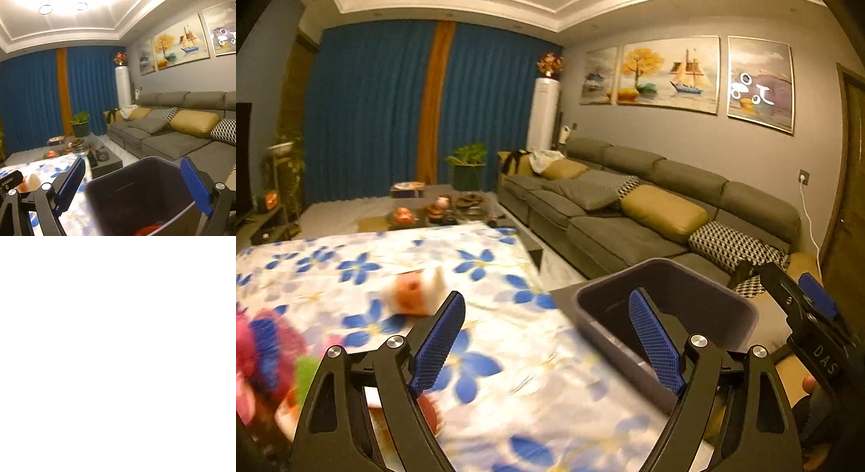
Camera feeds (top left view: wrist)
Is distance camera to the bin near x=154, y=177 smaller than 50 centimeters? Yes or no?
Yes
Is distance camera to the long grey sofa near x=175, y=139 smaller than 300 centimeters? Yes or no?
Yes
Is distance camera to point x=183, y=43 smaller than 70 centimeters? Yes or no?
No
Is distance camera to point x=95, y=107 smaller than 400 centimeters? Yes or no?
Yes
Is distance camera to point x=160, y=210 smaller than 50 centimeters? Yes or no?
Yes
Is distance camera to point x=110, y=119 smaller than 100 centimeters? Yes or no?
No
